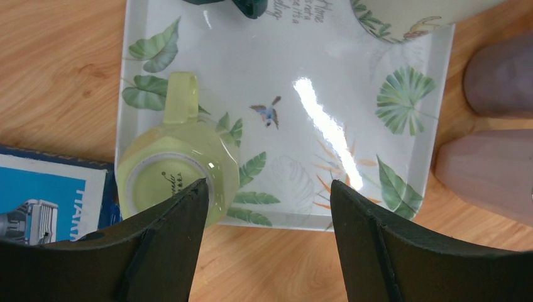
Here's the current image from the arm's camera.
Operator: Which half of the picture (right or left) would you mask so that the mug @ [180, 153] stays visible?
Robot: right
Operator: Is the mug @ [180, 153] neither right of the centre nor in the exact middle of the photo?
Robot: yes
